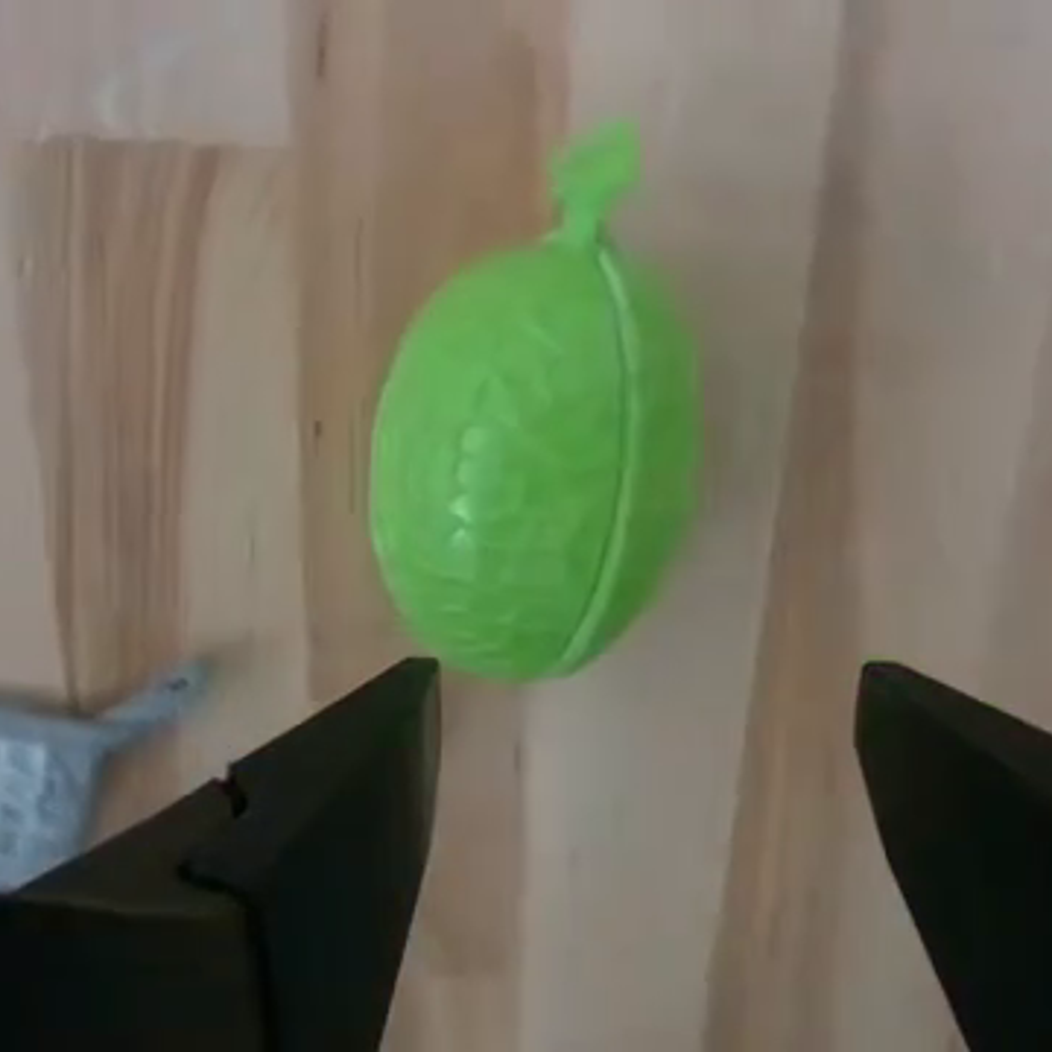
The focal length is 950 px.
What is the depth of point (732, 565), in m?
0.211
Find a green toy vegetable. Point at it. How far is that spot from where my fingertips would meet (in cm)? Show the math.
Where the fingertips would meet: pixel (654, 700), depth ≈ 11.0 cm
Green toy vegetable: pixel (536, 457), depth ≈ 15.7 cm
Forward = object depth - fingertip depth = 15.7 - 11.0 = 4.7 cm
Right of the fingertips ≈ -1.5 cm
Down from the fingertips ≈ -3.2 cm
Straight-line distance = sqrt(forward^2 + right^2 + down^2) = sqrt(4.7^2 + (-1.5)^2 + (-3.2)^2) = 5.9 cm
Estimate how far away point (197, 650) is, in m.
0.199
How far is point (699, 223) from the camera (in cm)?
18.8
